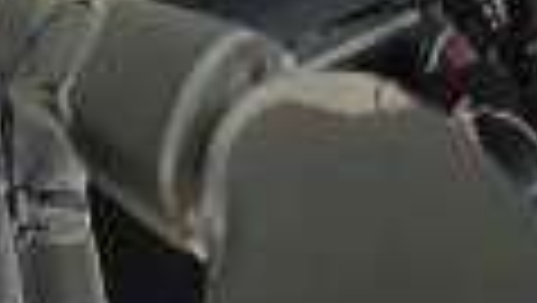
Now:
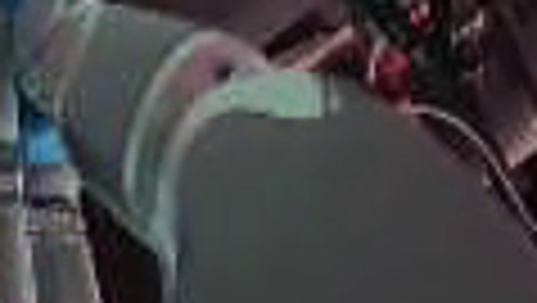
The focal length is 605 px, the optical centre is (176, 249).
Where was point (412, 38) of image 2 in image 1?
[488, 39]
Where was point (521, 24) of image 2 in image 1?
out of view
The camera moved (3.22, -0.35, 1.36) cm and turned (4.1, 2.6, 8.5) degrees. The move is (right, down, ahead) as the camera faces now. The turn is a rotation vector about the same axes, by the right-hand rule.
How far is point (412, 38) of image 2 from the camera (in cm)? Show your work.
Match in image 1: (488, 39)
Lens distortion: too large to triangulate
Depth ≈ 58.9 cm
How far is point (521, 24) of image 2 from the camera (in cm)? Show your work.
Match in image 1: out of view, so can't triangulate
Depth ≈ 124.9 cm
